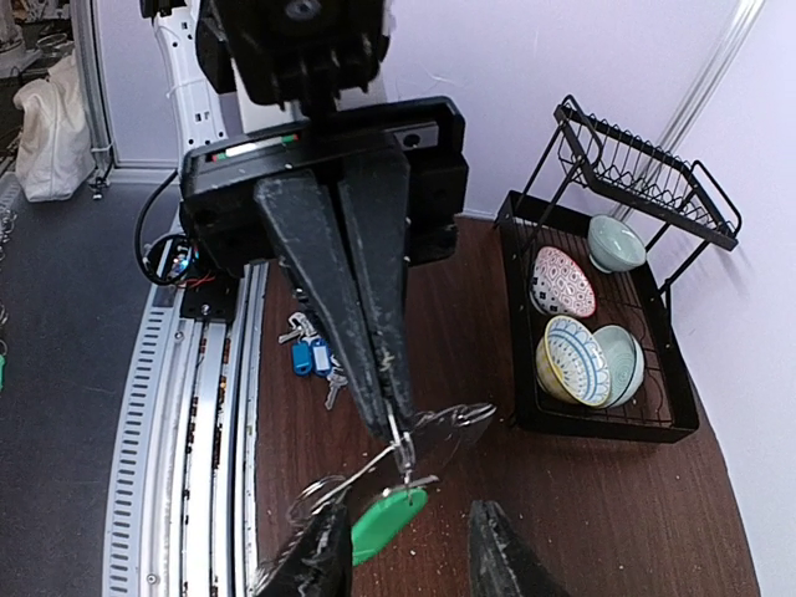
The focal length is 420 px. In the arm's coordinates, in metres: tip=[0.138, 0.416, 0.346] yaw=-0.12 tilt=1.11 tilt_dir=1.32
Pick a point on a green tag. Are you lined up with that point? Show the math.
Green tag: at (391, 513)
Where the gripper would land if lowered vertically: (385, 534)
Gap right in the picture ≈ 0.001 m
Gap up in the picture ≈ 0.006 m
Picture right, in the arm's axes = (cos(yaw), sin(yaw)) = (cos(-0.12), sin(-0.12)) = (0.993, -0.120)
Picture up, in the arm's axes = (-sin(yaw), cos(yaw)) = (0.120, 0.993)
Move = gap right × picture right + gap up × picture up = 0.001 × (0.993, -0.120) + 0.006 × (0.120, 0.993) = (0.002, 0.006) m
Goal = tip + move = (0.138, 0.416) + (0.002, 0.006) = (0.140, 0.422) m
Distance to move = √(0.002² + 0.006²) = 0.006 m
Lined up (within 0.02 m)? 0.006 < 0.02, so yes
